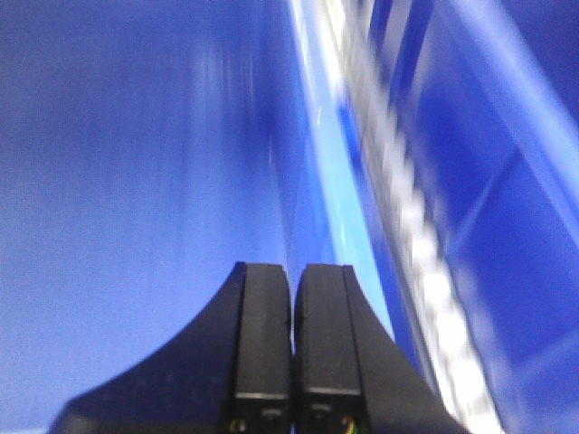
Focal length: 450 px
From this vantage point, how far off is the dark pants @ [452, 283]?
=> The camera can't see the dark pants from here.
What's the distance from my viewpoint to pixel [127, 250]?
=> 14.1 inches
Report the depth value at the blue crate wall @ [136, 164].
=> 16.3 inches
Camera distance of pixel [508, 389]?
=> 12.0 inches
